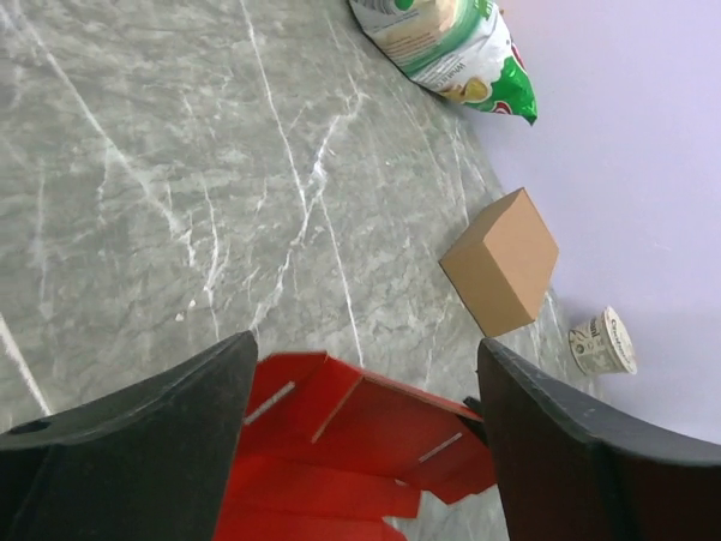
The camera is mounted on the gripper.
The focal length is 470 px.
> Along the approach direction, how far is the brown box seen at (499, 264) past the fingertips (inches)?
Around 8.2 inches forward.
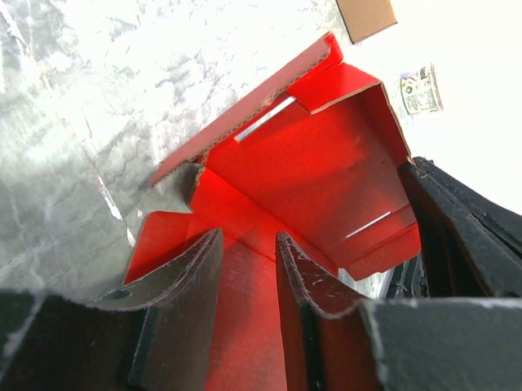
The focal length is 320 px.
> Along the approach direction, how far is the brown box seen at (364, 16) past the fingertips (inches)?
Around 11.6 inches forward.
